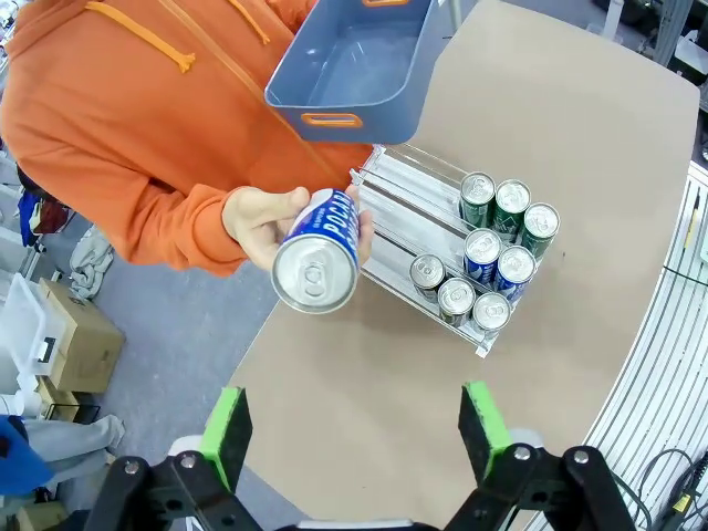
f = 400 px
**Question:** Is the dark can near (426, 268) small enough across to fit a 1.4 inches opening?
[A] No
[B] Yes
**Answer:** A

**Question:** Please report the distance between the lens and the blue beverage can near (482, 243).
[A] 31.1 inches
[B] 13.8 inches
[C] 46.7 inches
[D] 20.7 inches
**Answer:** D

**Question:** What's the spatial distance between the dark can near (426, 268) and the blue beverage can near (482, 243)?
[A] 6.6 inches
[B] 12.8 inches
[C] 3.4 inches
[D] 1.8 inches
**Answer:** C

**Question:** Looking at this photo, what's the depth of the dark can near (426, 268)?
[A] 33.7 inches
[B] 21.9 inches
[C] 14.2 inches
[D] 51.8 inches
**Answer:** B

